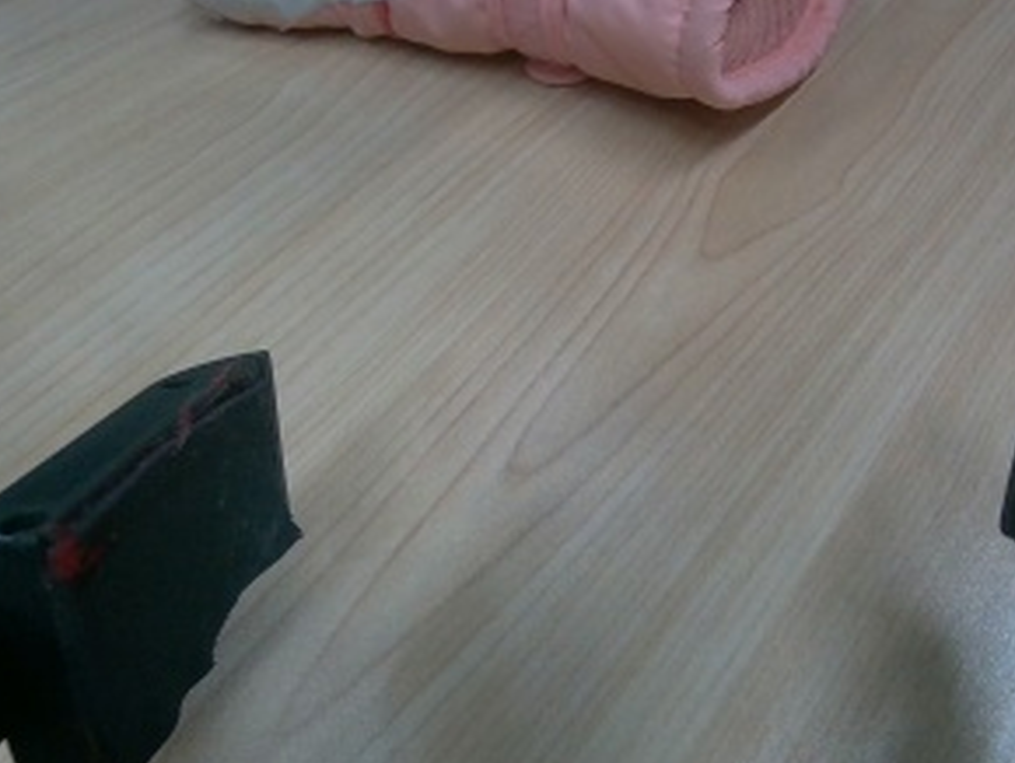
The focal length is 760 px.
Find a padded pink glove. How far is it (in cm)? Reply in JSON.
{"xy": [684, 19], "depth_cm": 15.1}
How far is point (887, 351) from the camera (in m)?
0.13
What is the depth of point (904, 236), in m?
0.15
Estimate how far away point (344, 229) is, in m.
0.17
